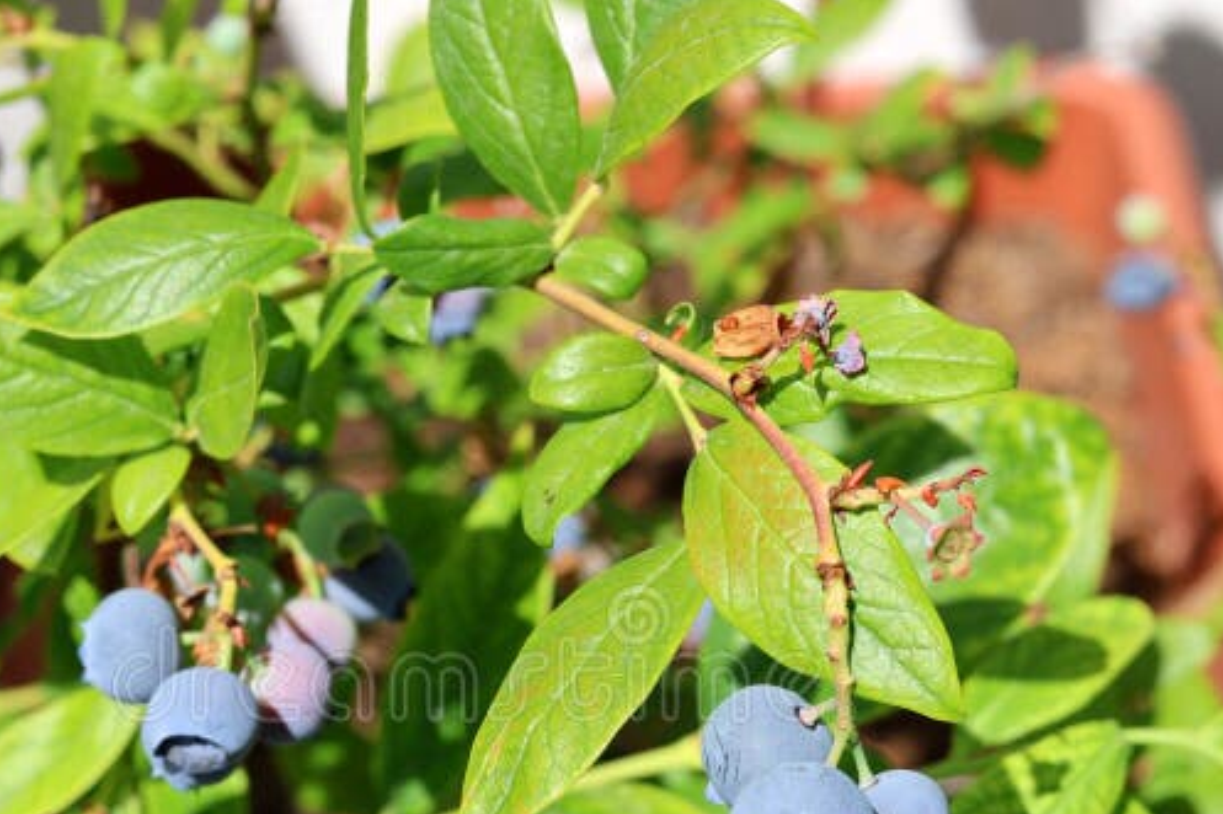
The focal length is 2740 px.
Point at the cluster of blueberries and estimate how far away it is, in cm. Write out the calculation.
Position in the image: (230, 699)
Edge pixels: (121, 702), (414, 586)
Size in the image = √((414 − 121)² + (702 − 586)²) = 315 px
Physical size ≈ 3.3 cm
Depth = focal length × physical size / size in the image = 2740 × 3.3 / 315 = 28.7 cm
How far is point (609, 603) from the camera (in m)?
0.250
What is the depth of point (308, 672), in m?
0.295
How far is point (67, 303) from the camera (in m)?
0.276
